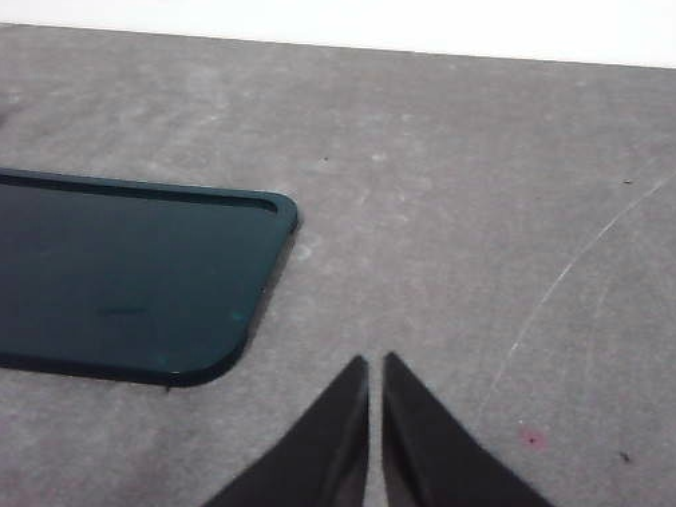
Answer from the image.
The real-world distance between the dark tray @ 95,273 and the spot at 209,359 is approximately 100 mm.
In camera coordinates, the spot at 325,253 has a depth of 359 mm.
The range from the camera to the dark tray @ 95,273 is 338 mm.
The distance from the camera to the spot at 209,359 is 281 mm.
From the viewpoint of this photo, the spot at 628,371 is 280 mm away.
Measured from the camera, the farther of the spot at 66,301 and the spot at 497,462 is the spot at 66,301.
Taking depth into account, the spot at 325,253 and the spot at 125,163 are 186 mm apart.
